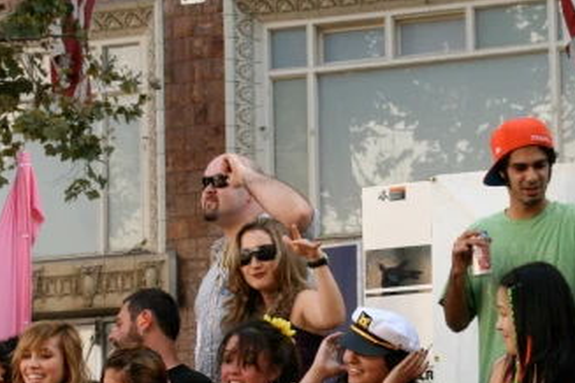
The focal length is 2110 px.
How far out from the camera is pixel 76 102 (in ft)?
55.1

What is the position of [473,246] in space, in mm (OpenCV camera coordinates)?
(650, 193, 7334)

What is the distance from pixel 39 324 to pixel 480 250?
5.87 ft

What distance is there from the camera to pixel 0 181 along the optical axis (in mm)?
15840

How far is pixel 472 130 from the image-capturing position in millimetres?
19059

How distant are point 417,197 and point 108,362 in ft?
4.85

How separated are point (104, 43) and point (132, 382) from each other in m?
13.0

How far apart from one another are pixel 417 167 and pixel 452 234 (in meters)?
11.1

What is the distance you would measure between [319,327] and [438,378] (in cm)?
65

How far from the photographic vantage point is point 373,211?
8505 mm

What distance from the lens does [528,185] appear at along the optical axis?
293 inches

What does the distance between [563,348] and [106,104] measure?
10.5m

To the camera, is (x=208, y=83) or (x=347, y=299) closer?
(x=347, y=299)

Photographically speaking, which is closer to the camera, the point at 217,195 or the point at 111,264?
the point at 217,195

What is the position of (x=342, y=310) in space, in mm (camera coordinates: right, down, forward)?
(199, 434, 7693)

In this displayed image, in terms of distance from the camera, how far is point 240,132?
19666mm

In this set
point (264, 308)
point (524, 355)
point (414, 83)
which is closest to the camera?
point (524, 355)

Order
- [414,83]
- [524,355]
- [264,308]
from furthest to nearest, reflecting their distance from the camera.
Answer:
[414,83] → [264,308] → [524,355]

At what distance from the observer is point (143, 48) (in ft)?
66.4

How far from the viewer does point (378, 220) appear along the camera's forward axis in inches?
334

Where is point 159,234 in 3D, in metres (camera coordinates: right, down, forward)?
(-1.19, 0.40, 19.67)

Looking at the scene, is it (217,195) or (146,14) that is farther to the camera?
(146,14)

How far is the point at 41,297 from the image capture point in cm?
1988
